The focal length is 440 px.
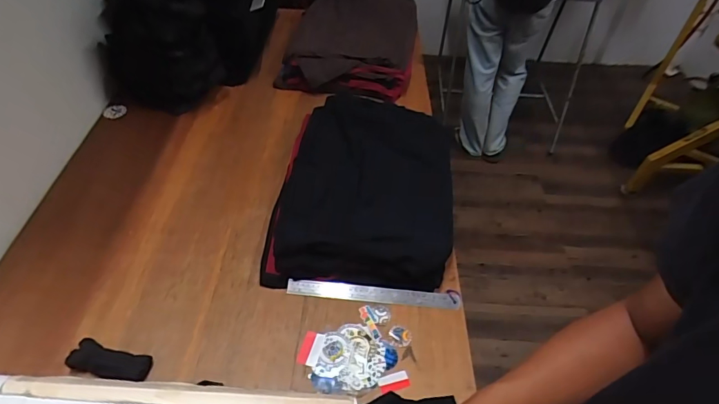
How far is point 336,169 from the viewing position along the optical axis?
1029 mm

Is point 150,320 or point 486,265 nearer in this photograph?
point 150,320

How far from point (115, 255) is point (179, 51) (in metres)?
0.519

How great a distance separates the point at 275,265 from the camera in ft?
2.708

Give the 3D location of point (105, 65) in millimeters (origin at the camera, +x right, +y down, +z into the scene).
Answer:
(-676, -364, 1159)

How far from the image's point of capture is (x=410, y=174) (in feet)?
3.479

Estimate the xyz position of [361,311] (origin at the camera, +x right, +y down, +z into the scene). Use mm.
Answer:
(4, 203, 809)

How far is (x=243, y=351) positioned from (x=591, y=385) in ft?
1.787

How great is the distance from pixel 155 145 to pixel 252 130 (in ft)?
0.777

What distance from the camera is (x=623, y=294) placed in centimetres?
184.6

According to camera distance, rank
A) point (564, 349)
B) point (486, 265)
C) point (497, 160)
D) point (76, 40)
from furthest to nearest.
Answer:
point (497, 160) → point (486, 265) → point (76, 40) → point (564, 349)

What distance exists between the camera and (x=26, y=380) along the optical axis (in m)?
0.538

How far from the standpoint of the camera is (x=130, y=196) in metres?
0.966

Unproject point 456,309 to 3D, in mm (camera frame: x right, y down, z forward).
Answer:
(183, 203, 821)

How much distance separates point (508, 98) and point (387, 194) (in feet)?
4.872

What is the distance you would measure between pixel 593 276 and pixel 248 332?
162.7 cm

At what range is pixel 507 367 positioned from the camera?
1.565 m

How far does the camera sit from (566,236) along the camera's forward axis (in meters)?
2.013

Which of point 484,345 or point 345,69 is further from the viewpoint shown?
point 484,345

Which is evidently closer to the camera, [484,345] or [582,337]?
[582,337]

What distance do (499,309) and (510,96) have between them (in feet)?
3.649

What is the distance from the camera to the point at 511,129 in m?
2.588

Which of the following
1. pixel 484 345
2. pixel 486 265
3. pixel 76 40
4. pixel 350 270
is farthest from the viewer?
pixel 486 265
